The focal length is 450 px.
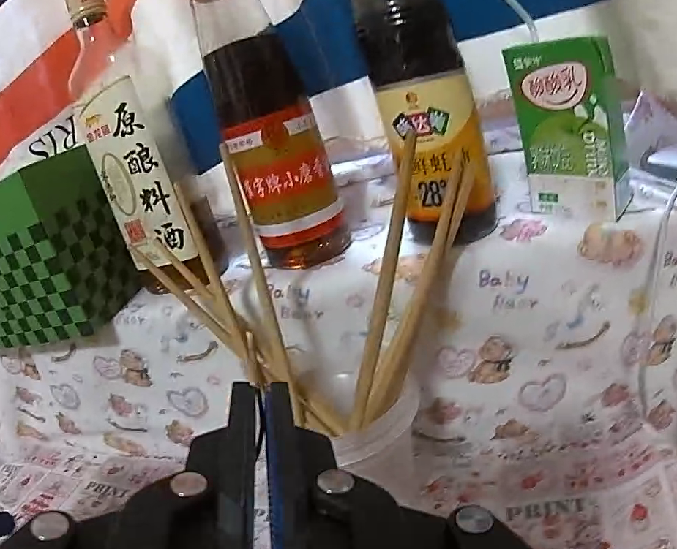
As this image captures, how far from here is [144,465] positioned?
357 mm

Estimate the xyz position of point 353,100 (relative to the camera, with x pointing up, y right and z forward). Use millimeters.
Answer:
(114, 13, 281)

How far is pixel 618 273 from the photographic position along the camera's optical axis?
0.24 metres

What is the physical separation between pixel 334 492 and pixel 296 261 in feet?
0.75

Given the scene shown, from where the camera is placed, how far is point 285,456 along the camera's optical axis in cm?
8.8

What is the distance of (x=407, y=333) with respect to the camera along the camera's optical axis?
0.24m

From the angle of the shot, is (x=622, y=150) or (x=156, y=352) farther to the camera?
(x=156, y=352)

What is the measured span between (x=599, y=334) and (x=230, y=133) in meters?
0.27

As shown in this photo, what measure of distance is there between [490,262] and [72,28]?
15.64 inches

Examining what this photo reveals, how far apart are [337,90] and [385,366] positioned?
7.06 inches

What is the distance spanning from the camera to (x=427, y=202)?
0.855 feet

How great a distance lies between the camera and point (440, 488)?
10.84 inches

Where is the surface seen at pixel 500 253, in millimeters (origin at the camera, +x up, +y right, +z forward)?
(12, 96, 251)

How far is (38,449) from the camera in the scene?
0.40 m

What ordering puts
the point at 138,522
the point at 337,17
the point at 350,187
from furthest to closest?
1. the point at 350,187
2. the point at 337,17
3. the point at 138,522

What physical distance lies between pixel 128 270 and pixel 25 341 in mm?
111

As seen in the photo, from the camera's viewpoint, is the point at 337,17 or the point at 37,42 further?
the point at 37,42

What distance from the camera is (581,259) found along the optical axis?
0.789ft

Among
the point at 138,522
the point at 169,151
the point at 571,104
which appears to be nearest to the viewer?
the point at 138,522

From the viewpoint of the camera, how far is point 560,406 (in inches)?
11.24

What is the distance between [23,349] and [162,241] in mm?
191

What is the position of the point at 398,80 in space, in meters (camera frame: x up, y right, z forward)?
(0.107, 0.037, 0.232)
